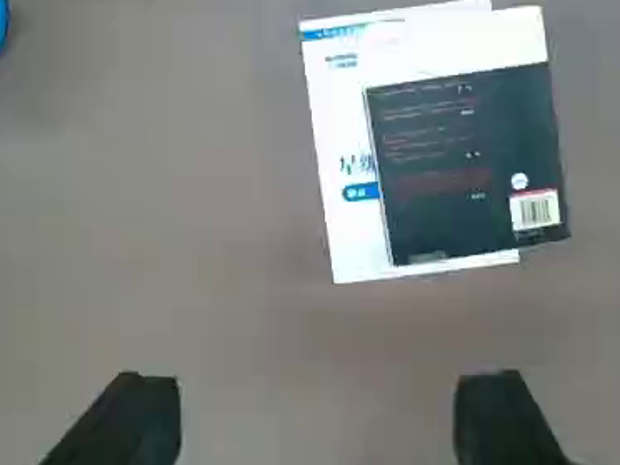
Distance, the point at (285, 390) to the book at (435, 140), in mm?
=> 300
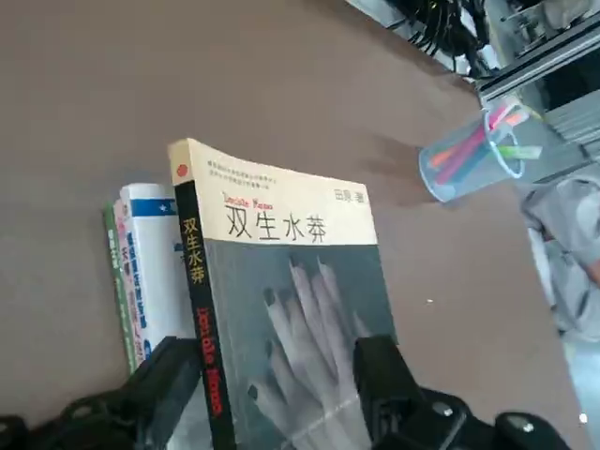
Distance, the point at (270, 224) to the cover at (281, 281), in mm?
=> 32
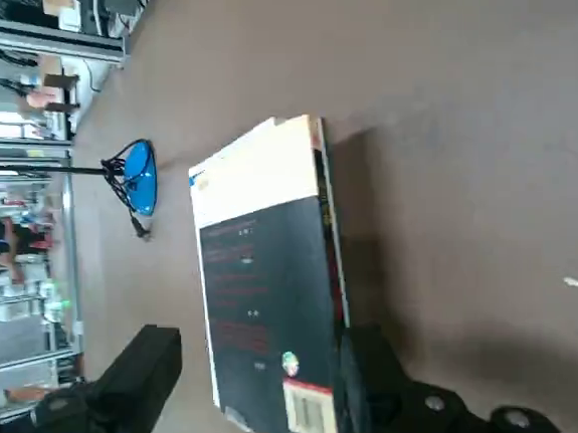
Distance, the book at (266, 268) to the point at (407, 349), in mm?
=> 102
